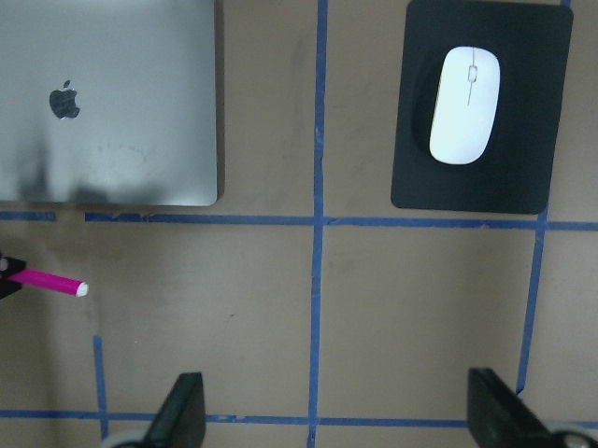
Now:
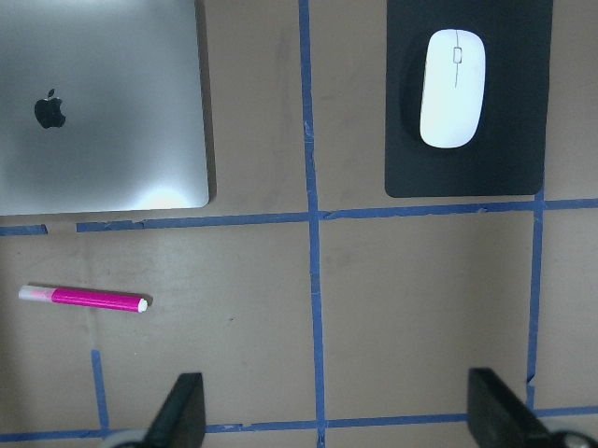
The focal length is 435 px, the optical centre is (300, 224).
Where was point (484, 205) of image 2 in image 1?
[487, 222]
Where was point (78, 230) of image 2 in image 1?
[87, 219]
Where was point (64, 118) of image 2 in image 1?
[78, 109]
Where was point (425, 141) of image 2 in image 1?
[434, 156]
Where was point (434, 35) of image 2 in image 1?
[450, 51]
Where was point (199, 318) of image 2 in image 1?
[200, 313]
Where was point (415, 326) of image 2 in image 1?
[410, 334]
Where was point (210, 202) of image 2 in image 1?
[218, 201]
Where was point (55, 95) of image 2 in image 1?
[70, 87]
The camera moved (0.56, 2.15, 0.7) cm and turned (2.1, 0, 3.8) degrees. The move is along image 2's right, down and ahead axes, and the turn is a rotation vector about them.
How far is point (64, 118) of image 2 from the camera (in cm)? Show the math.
Match in image 1: (78, 109)
Lens distortion: small
Without the rotation = (78, 109) rotated by (-2.1, 0, -3.8) degrees = (73, 141)
Shift in y = 141 − 118 = 23 px
Pixels from centre = 141 − 224 = -83 px
Depth = (focal length × move down − pixels from centre × move ahead) ÷ shift = (435 × 2.15 − (-83) × 0.7) ÷ 23 = (935.25 − (-58.1)) ÷ 23 = 993.35 ÷ 23 = 43.2 cm
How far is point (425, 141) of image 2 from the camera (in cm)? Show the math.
Match in image 1: (434, 156)
Lens distortion: small
Without the rotation = (434, 156) rotated by (-2.1, 0, -3.8) degrees = (429, 164)
Shift in y = 164 − 141 = 23 px
Pixels from centre = 164 − 224 = -60 px
Depth = (focal length × move down − pixels from centre × move ahead) ÷ shift = (435 × 2.15 − (-60) × 0.7) ÷ 23 = (935.25 − (-42)) ÷ 23 = 977.25 ÷ 23 = 42.5 cm
